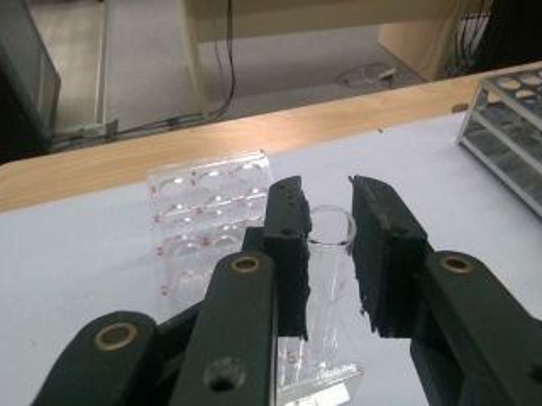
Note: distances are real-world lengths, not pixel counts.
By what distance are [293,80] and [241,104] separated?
343mm

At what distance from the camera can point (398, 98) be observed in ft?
1.554

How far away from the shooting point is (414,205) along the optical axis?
0.311 meters

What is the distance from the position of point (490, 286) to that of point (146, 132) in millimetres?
1648

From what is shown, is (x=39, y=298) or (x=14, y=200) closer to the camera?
(x=39, y=298)

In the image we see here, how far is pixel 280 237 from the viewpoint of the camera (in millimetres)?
80

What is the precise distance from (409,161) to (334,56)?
191.9cm

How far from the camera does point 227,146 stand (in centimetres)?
40.9

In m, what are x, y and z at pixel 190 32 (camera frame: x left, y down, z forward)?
(0.302, -0.643, 1.401)

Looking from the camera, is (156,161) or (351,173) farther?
(156,161)

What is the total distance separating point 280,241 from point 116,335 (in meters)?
0.036

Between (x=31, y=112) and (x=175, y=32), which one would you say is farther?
(x=175, y=32)

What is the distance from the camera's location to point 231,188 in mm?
229

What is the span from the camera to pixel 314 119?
443 mm

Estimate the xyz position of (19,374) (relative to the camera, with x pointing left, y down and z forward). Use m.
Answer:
(0.148, 0.101, 0.223)

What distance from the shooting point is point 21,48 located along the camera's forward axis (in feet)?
4.422

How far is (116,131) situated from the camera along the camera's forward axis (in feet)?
5.247
